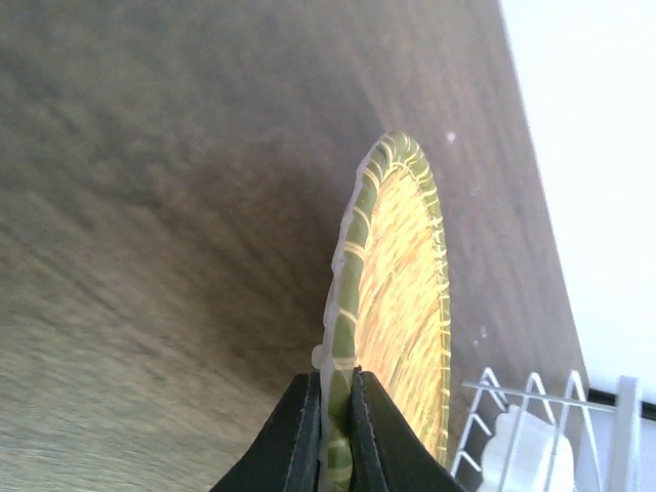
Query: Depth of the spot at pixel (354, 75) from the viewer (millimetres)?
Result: 203 mm from the camera.
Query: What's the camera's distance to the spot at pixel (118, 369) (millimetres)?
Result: Around 123 mm.
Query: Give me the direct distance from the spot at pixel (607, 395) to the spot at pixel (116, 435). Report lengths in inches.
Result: Roughly 43.6 in in a straight line.
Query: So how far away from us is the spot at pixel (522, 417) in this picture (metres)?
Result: Its depth is about 0.301 m.
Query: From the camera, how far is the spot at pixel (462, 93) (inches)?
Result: Looks like 12.0 in.
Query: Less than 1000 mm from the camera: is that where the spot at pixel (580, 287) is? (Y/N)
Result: Y
